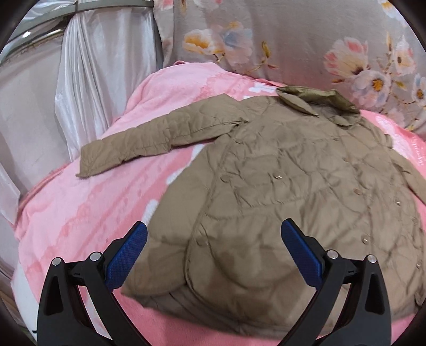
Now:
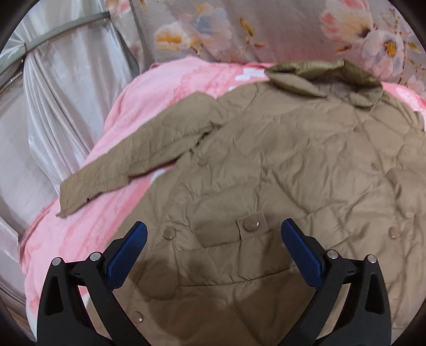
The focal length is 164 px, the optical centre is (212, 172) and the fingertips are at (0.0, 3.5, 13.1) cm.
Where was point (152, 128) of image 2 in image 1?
[190, 113]
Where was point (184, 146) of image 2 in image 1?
[222, 130]
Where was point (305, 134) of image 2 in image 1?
[302, 135]
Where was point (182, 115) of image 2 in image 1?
[217, 108]
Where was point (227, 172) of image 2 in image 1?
[260, 147]
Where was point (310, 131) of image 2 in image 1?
[305, 134]
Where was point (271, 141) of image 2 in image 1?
[282, 136]
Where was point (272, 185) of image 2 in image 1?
[286, 157]
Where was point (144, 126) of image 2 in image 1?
[177, 111]
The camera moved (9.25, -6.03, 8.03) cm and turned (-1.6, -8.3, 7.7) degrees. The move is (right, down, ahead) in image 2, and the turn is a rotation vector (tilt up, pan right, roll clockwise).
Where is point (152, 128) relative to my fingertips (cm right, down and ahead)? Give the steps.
In image 1: (190, 113)
Lens distortion: small
With the camera's turn undone = (190, 113) rotated by (1.6, 8.3, -7.7) degrees = (206, 110)
Parallax in x = 206 - 152 = 54 px
Pixels from centre = 206 - 212 = -6 px
Depth = (focal length * move right - pixels from centre * move ahead) / parallax = (164 * 9.25 - (-6) * 8.03) / 54 = (1517 - (-48.18)) / 54 = 1565.18 / 54 = 29.0 cm
Right of the camera ~ -11.4 cm
Down from the camera ~ -8.3 cm
From the fingertips = (right, down, depth) - fingertips = (-11.4, -8.3, 29.0) - (0.0, 3.5, 13.1) = (-11.4, -11.8, 15.9) cm
Is that point where the fingertips would close? no
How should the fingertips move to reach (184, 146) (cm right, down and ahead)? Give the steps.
In image 1: (222, 130)
Lens distortion: small
With the camera's turn undone = (222, 130) rotated by (1.6, 8.3, -7.7) degrees = (240, 122)
Parallax in x = 240 - 184 = 56 px
Pixels from centre = 240 - 212 = 28 px
Depth = (focal length * move right - pixels from centre * move ahead) / parallax = (164 * 9.25 - 28 * 8.03) / 56 = (1517 - 224.84) / 56 = 1292.16 / 56 = 23.1 cm
Right of the camera ~ -4.1 cm
Down from the camera ~ -3.8 cm
From the fingertips = (right, down, depth) - fingertips = (-4.1, -3.8, 23.1) - (0.0, 3.5, 13.1) = (-4.1, -7.3, 10.0) cm
Is that point where the fingertips would close? no
